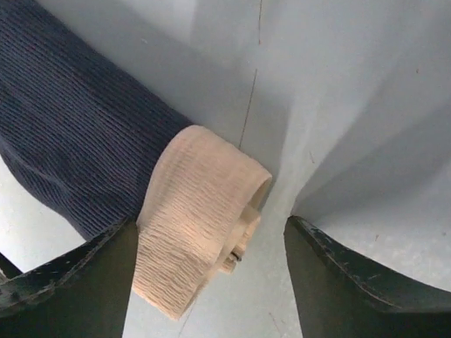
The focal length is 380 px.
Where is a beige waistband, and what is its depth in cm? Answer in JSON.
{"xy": [208, 185], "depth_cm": 13.4}
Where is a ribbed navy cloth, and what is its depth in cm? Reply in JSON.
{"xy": [78, 124], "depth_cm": 15.7}
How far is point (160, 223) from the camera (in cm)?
14.5
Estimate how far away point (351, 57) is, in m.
0.11
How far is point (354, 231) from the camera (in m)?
0.14
